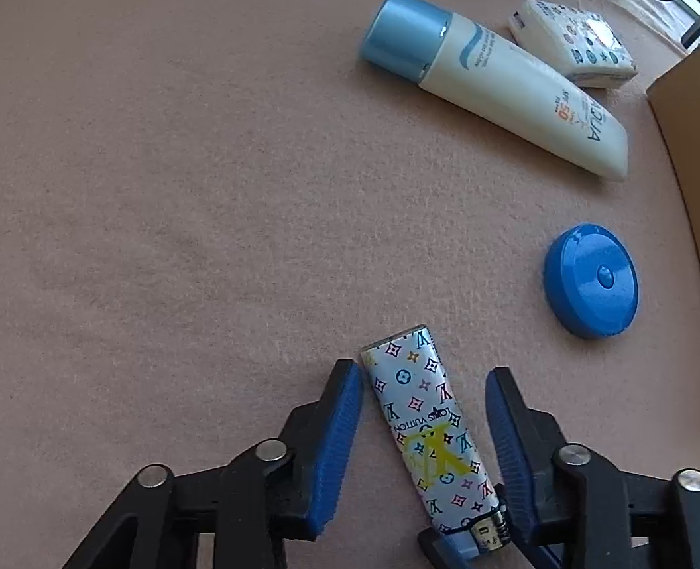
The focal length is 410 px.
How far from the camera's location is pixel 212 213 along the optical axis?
0.14 m

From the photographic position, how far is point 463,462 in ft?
0.39

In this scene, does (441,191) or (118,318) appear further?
(441,191)

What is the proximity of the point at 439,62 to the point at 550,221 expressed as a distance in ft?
0.30

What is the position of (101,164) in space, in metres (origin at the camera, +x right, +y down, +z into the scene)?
(-0.102, -0.045, 0.138)

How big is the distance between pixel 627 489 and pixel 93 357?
0.512ft

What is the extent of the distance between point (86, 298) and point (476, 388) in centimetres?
14.8

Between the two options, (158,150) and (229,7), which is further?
(229,7)

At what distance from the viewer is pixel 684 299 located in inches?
7.40

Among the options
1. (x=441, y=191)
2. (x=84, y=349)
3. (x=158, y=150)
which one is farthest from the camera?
(x=441, y=191)

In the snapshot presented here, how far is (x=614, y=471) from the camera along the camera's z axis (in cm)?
6.3

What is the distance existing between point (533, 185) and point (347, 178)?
0.09 meters

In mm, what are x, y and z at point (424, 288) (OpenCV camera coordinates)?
(28, 2, 153)

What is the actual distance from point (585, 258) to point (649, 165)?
12.6 centimetres

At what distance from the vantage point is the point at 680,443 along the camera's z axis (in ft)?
0.53

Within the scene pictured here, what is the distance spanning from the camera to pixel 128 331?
127 millimetres

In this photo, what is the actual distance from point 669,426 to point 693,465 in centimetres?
4.1

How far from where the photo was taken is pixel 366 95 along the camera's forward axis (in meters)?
0.17

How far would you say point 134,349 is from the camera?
126 millimetres

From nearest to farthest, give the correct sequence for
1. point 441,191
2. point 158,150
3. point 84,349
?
point 84,349, point 158,150, point 441,191

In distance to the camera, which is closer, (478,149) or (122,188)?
(122,188)

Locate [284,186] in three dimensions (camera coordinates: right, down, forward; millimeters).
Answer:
(-25, -37, 152)

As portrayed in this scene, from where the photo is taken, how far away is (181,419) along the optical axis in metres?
0.12
